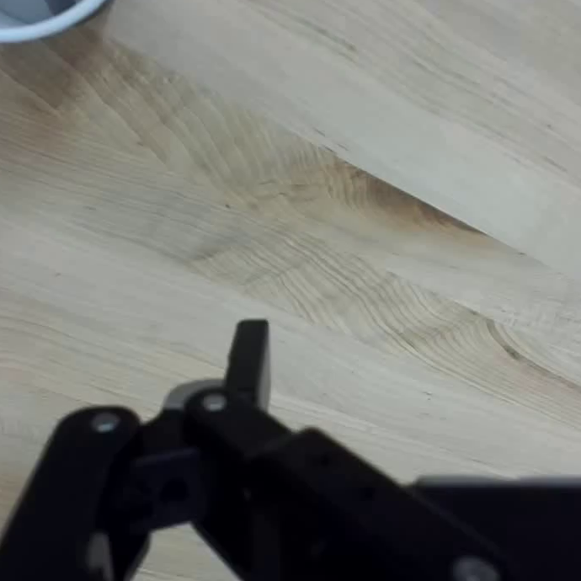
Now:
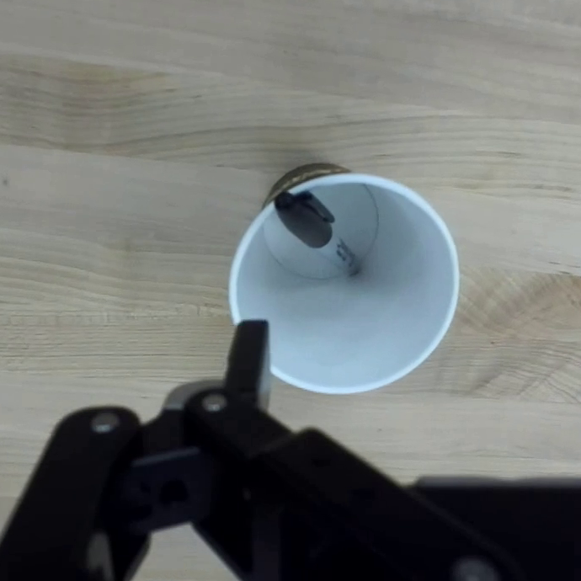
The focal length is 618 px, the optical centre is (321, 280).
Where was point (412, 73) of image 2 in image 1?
out of view
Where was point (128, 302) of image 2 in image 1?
out of view
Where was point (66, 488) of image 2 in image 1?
on the gripper
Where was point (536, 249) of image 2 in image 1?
[303, 107]
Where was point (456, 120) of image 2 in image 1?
out of view
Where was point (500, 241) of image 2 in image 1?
[265, 79]
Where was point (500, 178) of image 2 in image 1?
[281, 1]
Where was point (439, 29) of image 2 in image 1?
out of view
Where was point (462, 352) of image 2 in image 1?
[189, 205]
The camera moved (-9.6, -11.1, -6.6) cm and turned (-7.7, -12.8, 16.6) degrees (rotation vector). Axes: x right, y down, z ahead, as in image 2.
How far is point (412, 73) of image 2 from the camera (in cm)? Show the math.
In image 1: out of view, so can't triangulate
Depth ≈ 31.3 cm
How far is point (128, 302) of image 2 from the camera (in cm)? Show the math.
In image 1: out of view, so can't triangulate
Depth ≈ 33.8 cm
